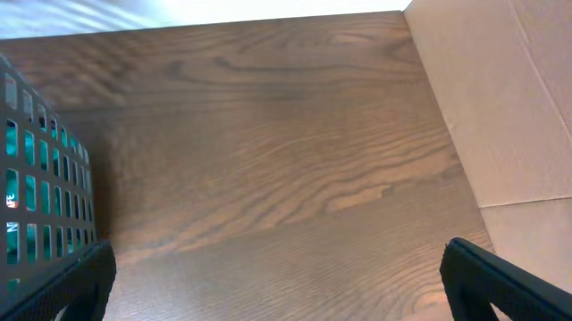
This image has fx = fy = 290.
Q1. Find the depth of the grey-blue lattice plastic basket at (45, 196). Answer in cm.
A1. 24.4 cm.

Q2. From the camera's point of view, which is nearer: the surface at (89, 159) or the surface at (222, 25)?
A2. The surface at (89, 159).

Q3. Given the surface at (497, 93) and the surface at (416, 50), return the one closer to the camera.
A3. The surface at (497, 93).

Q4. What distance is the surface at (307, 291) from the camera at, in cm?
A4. 41.5 cm.

